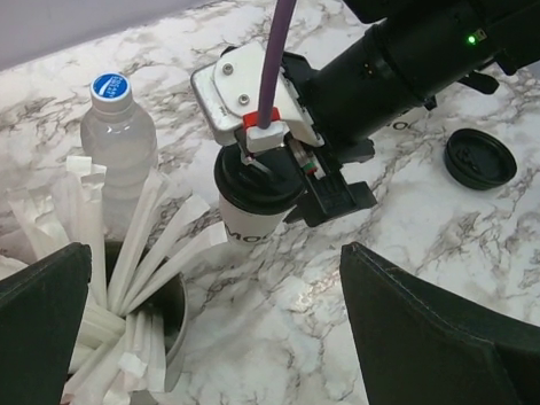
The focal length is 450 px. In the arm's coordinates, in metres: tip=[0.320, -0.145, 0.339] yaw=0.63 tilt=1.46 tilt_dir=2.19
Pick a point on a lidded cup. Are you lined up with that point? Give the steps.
Lidded cup: pixel (252, 216)
Where the gripper would land if lowered vertically: (185, 404)
Error right in the picture ≈ 0.052 m
Error up in the picture ≈ 0.149 m
Picture right, in the arm's axes = (cos(yaw), sin(yaw)) = (cos(0.63), sin(0.63)) = (0.808, 0.589)
Picture up, in the arm's axes = (-sin(yaw), cos(yaw)) = (-0.589, 0.808)
Move = error right * picture right + error up * picture up = 0.052 * (0.808, 0.589) + 0.149 * (-0.589, 0.808) = (-0.046, 0.151) m
Target = tip + move = (0.320, -0.145) + (-0.046, 0.151) = (0.274, 0.006) m
Distance to move = sqrt((-0.046)^2 + 0.151^2) = 0.158 m
Lined up (within 0.02 m)? 0.158 >= 0.02, so no
